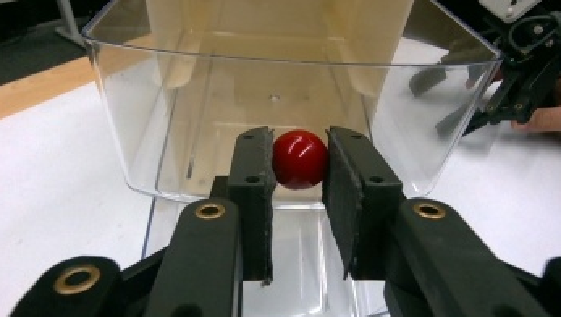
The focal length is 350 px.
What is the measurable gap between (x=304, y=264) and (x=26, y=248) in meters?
0.186

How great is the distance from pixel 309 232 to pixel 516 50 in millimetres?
248

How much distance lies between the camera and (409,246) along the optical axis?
7.0 centimetres

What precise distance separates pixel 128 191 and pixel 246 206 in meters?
0.224

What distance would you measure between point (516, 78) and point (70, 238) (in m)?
0.395

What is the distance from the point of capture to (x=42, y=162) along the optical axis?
28.9cm

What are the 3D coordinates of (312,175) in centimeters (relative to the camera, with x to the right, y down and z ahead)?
(1.0, 0.5, 10.6)

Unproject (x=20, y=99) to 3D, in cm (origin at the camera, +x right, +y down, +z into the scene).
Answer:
(-28.9, -6.5, 38.3)

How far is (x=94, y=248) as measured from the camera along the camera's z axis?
232mm

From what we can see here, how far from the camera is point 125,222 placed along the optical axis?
250 millimetres

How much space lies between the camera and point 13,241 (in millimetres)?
231

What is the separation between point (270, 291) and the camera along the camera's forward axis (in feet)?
0.723

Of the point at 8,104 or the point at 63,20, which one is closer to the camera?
the point at 8,104

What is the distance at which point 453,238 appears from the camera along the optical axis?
6.6cm

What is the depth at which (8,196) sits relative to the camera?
0.849 feet

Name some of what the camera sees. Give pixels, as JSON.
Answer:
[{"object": "clear plastic drawer", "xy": [175, 118]}]

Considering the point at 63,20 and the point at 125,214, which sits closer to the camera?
the point at 125,214

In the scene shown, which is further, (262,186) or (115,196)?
(115,196)
